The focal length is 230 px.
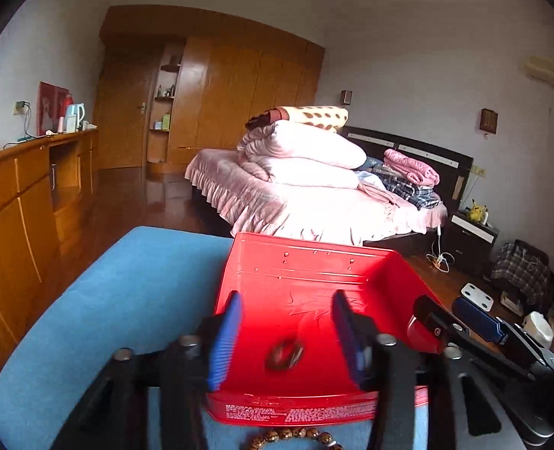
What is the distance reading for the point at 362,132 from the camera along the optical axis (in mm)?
2830

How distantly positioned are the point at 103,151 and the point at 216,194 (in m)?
2.791

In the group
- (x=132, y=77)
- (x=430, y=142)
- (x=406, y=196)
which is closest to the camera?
(x=406, y=196)

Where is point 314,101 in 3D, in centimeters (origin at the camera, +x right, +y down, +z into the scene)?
(62.4, -214.2, 360.7)

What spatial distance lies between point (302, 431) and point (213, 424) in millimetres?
71

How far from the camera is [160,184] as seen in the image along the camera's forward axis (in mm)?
2502

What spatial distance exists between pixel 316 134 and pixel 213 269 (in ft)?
3.244

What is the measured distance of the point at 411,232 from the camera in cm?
149.8

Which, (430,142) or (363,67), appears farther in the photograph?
(363,67)

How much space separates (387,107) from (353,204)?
218.9cm

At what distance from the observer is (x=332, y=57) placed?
3.104 metres

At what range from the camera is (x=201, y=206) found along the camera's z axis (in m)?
2.086

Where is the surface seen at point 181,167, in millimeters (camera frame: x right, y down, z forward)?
(-1356, -825, 3064)

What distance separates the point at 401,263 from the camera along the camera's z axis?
30.6cm

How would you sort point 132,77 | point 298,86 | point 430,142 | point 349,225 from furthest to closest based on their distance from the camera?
point 298,86, point 132,77, point 430,142, point 349,225

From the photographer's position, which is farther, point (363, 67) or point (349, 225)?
point (363, 67)

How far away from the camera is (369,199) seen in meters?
1.271

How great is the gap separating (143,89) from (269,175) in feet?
10.238

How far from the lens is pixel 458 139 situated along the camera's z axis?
5.762ft

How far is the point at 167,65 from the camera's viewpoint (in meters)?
2.450

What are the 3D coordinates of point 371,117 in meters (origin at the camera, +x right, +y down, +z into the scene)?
(1.246, -1.456, 2.701)

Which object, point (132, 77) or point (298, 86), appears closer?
point (132, 77)

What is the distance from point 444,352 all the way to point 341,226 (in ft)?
3.381
